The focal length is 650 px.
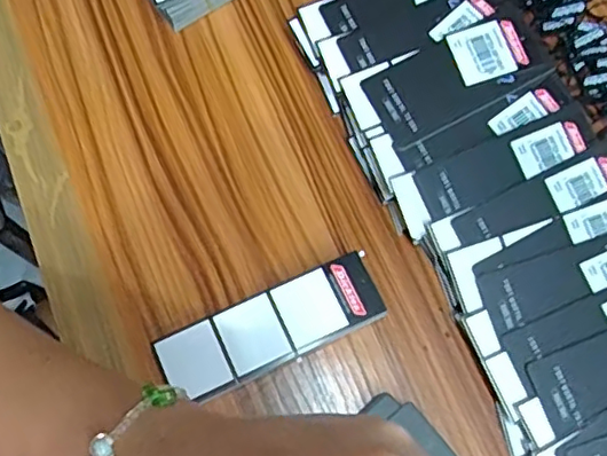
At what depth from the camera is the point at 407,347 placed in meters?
0.360

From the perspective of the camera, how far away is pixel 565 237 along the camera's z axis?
360 millimetres

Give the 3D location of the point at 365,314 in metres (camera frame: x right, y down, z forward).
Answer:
(0.033, 0.046, 0.344)

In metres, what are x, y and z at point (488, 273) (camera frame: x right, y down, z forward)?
(0.101, 0.025, 0.355)

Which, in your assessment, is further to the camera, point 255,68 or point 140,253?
point 255,68

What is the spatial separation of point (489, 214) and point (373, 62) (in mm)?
115

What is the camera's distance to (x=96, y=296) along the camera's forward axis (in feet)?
1.180

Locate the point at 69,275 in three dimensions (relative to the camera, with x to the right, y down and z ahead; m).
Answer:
(-0.131, 0.027, 0.361)

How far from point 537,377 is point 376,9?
9.26 inches

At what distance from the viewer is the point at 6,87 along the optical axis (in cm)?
40.1

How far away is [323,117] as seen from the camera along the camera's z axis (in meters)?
0.406

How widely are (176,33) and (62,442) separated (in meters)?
0.289

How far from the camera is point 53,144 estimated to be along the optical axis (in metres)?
0.393

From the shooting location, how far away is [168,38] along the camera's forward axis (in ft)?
1.377

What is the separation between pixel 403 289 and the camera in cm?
36.9

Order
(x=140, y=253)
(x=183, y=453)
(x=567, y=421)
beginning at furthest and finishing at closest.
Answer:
(x=140, y=253) > (x=567, y=421) > (x=183, y=453)

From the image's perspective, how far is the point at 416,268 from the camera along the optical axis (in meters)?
0.373

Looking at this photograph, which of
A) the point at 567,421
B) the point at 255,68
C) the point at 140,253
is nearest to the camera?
the point at 567,421

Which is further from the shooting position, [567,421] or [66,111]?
[66,111]

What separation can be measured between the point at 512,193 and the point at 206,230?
0.176 meters

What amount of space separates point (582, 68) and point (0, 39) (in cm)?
37.4

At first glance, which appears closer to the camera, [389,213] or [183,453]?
[183,453]

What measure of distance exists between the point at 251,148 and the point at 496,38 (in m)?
0.162
